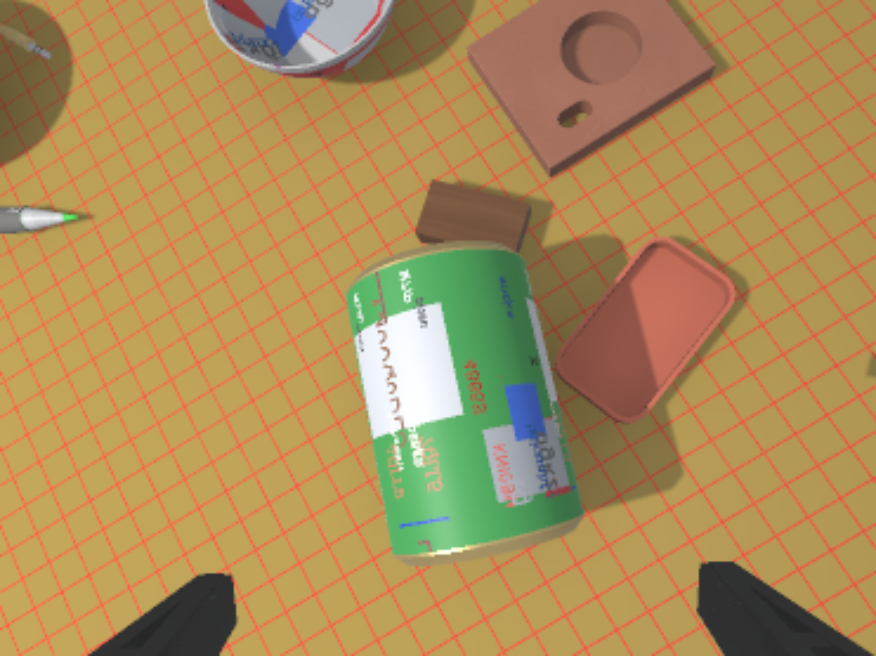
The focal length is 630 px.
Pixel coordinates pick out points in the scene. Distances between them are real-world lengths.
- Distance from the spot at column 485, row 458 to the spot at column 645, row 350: 4.2 inches
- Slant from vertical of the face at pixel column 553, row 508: 43 degrees
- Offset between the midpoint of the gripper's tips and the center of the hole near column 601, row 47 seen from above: 8.3 inches
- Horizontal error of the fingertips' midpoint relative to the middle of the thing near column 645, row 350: 3.6 inches
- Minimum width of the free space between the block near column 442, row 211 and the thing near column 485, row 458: 0.4 inches
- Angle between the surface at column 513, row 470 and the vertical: 64 degrees
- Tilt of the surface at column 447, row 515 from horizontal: 13 degrees
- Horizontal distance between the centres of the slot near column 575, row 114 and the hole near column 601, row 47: 1.4 inches
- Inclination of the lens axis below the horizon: 75 degrees
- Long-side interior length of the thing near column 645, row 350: 2.9 inches
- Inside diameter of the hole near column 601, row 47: 1.5 inches
